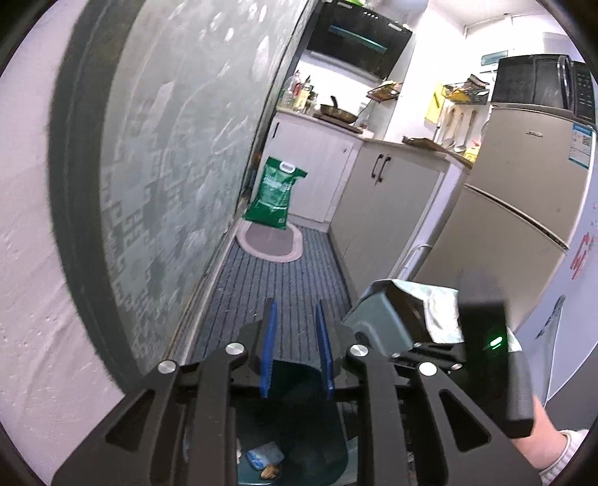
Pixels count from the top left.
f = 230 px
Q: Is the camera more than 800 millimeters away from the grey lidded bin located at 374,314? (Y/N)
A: N
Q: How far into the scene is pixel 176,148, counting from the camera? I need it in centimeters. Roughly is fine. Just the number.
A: 25
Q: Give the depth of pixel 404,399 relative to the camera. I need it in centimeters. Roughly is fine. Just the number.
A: 6
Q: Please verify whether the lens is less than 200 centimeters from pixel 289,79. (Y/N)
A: Y
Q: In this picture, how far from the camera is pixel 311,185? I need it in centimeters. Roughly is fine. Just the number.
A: 148
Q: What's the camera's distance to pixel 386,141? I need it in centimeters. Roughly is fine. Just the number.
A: 100
